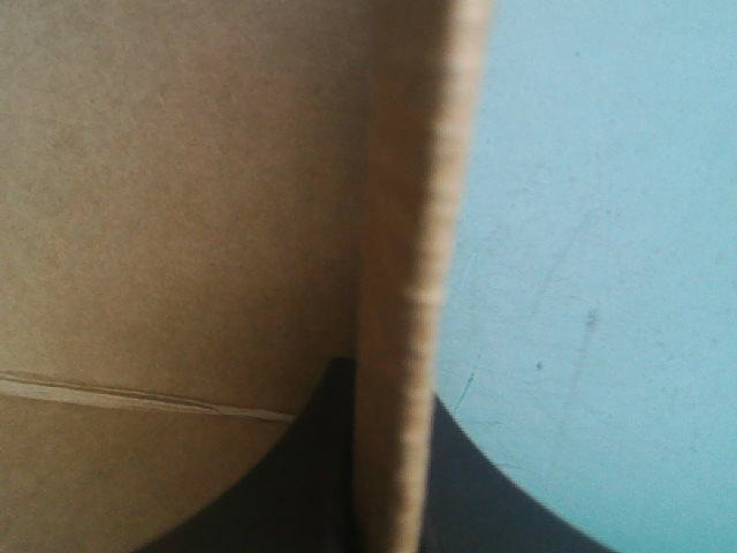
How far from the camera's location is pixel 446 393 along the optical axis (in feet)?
0.996

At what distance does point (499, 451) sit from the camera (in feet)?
0.991

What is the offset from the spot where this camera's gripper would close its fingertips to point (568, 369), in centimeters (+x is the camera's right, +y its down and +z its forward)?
(10.7, 3.2, 18.5)

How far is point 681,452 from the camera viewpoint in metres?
0.307

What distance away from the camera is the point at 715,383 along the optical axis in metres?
0.311

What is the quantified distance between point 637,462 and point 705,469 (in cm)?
3.8

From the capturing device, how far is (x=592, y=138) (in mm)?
317

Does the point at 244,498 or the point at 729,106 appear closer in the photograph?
the point at 244,498

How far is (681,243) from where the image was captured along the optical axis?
1.034 feet

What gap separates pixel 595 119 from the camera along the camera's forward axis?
0.318 metres

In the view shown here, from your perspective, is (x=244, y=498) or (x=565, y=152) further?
(x=565, y=152)

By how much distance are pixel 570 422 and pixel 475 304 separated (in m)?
0.080

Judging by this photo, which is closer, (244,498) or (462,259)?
(244,498)

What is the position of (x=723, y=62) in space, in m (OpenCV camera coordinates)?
(0.202, -0.106, 0.324)

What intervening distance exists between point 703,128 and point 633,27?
2.70 inches

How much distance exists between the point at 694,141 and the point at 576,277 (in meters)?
0.102

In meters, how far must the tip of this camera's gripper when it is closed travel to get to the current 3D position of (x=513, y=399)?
0.204

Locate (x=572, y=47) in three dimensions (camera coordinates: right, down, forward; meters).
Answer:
(0.115, -0.112, 0.320)

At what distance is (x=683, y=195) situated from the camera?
317 millimetres

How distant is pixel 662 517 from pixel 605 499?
3.3cm

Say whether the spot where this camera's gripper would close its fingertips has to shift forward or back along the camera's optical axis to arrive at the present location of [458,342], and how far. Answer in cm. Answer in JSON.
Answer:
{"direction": "forward", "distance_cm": 18.4}

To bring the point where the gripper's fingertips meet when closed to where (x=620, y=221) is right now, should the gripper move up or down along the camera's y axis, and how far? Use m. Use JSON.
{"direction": "up", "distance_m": 0.047}

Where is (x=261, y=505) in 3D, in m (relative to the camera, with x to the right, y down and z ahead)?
(-0.013, 0.031, 0.069)

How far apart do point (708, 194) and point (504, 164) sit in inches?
4.51

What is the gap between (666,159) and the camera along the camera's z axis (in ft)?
1.044
